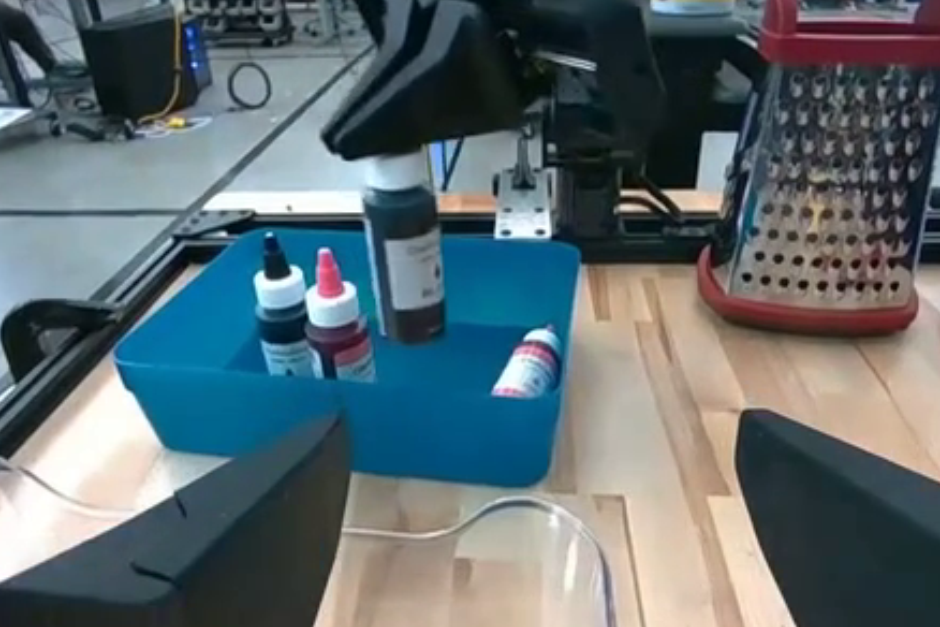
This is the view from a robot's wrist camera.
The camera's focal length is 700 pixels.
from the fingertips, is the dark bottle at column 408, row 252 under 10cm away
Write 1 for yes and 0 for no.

0

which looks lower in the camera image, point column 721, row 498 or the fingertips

point column 721, row 498

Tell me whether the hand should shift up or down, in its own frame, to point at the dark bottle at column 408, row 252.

down

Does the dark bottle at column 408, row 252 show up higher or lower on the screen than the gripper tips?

higher

